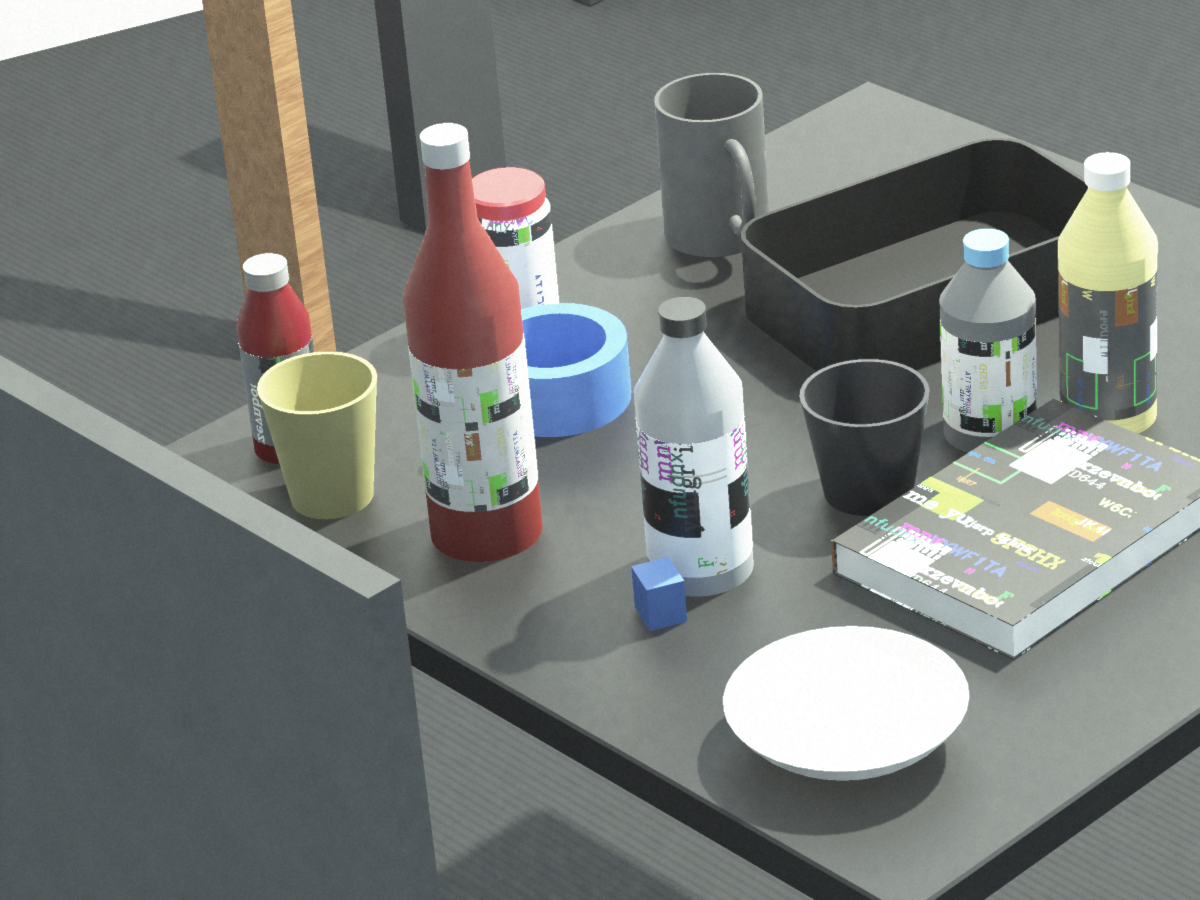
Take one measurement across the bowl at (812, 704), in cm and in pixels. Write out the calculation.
True span: about 14.9 cm
Opposite edges: (724, 709), (968, 697)
Span in the image = sqrt((968 - 724)^2 + (709 - 697)^2) = 244 px
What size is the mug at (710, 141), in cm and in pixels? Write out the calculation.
True span: about 14.0 cm
Opposite edges: (706, 73), (717, 256)
Span in the image = sqrt((717 - 706)^2 + (256 - 73)^2) = 183 px
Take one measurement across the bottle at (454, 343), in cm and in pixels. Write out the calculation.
True span: about 7.5 cm
Opposite edges: (408, 348), (523, 336)
Span in the image = sqrt((523 - 408)^2 + (348 - 336)^2) = 116 px
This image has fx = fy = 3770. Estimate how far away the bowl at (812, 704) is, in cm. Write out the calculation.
Depth = focal length * true span / span in the image = 3770 * 14.9 / 244 = 230.2 cm
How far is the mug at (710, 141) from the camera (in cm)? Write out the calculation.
Depth = focal length * true span / span in the image = 3770 * 14.0 / 183 = 288.4 cm
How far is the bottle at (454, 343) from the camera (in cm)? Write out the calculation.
Depth = focal length * true span / span in the image = 3770 * 7.5 / 116 = 243.8 cm
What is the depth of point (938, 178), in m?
2.827
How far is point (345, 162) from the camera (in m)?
4.543
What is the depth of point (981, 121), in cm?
450.9
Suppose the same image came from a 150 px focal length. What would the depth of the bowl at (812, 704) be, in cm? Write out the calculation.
Depth = focal length * true span / span in the image = 150 * 14.9 / 244 = 9.2 cm
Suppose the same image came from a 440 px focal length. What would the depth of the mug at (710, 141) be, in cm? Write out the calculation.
Depth = focal length * true span / span in the image = 440 * 14.0 / 183 = 33.7 cm
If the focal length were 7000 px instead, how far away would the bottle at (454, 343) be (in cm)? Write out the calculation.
Depth = focal length * true span / span in the image = 7000 * 7.5 / 116 = 452.6 cm
